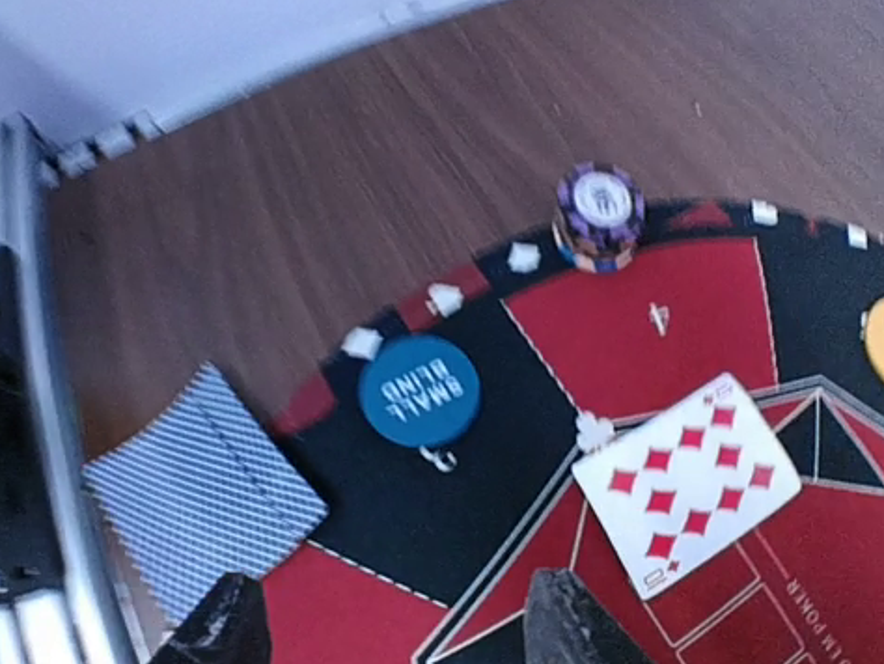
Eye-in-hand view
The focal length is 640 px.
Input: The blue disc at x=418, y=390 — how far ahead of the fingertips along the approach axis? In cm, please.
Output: 15
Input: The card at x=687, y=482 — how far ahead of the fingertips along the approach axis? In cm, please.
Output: 11
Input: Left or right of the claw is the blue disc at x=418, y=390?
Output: right
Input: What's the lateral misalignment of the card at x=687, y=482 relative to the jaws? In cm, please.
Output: 12 to the right
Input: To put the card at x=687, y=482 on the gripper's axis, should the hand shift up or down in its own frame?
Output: down
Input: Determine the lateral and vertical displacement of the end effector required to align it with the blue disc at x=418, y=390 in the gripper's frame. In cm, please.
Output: 1 to the right; 6 down
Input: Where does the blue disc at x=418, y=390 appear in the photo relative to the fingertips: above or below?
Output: above
